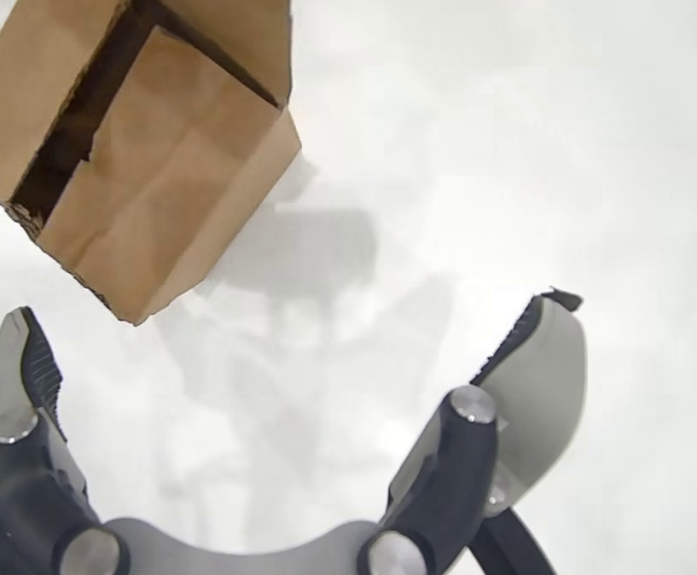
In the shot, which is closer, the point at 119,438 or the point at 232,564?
the point at 232,564

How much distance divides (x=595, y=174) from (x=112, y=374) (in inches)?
9.82

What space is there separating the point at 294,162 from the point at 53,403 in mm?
134

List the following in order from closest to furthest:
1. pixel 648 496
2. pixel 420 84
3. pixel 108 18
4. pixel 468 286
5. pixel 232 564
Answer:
pixel 232 564, pixel 108 18, pixel 420 84, pixel 468 286, pixel 648 496

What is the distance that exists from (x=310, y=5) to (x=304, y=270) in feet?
0.375

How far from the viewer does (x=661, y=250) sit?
19.7cm

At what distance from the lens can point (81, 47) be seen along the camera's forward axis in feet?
0.293

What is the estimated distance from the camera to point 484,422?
84 mm

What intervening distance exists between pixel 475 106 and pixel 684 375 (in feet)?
0.518

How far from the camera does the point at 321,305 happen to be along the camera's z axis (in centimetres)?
19.7

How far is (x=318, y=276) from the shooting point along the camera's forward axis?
19.4 centimetres

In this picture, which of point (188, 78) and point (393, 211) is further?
point (393, 211)

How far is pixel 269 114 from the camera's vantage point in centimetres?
10.1

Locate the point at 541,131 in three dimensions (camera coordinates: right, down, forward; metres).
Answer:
(0.079, -0.065, 0.184)

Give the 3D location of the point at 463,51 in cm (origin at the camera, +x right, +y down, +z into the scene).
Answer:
(4.7, -9.7, 17.5)

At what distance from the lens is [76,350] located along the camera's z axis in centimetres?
19.8

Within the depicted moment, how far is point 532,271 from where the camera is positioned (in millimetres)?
197

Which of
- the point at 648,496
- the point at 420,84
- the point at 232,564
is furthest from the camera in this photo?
the point at 648,496

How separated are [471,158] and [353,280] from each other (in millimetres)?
73

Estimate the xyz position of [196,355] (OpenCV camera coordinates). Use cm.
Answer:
(-7.8, 3.5, 20.1)

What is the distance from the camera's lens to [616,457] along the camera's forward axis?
22.0 centimetres

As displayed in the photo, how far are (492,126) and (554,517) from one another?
0.196 m

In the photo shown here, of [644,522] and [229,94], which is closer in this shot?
[229,94]
